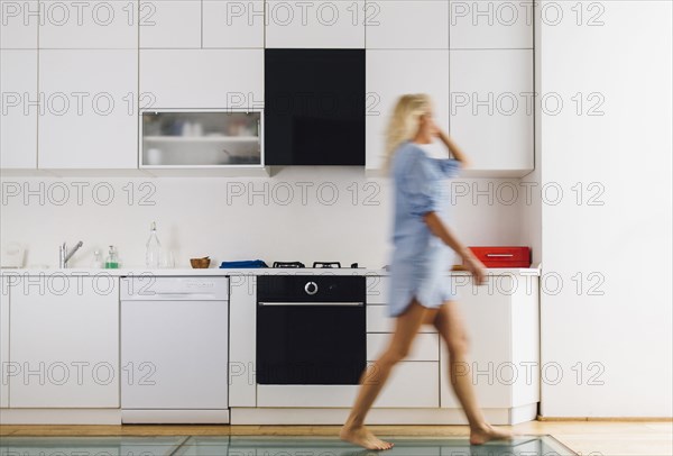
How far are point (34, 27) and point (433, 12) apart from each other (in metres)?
2.21

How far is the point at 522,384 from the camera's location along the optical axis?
13.2 ft

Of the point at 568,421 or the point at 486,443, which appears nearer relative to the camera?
the point at 486,443

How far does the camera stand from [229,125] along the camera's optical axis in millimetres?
4301

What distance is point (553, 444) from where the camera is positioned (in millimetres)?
3396

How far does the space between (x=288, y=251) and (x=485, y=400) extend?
1.44m

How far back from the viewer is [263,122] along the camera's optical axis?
4273 millimetres

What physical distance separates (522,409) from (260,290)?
1498 millimetres

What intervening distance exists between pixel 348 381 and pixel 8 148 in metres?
2.26

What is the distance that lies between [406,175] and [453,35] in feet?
5.23

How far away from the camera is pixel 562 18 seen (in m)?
4.16

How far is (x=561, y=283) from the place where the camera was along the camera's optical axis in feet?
13.5

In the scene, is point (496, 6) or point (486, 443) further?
point (496, 6)

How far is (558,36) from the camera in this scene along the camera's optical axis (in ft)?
13.6

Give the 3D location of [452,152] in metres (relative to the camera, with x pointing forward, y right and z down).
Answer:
(3.24, 0.49, -0.32)

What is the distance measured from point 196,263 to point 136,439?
3.82 feet

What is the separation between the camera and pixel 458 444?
336 centimetres

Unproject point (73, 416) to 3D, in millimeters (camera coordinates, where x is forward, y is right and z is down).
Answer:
(4035, -1368, 977)

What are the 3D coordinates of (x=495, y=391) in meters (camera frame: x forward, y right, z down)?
(3.96, 0.81, 0.83)

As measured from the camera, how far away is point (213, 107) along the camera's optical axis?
4.27 m
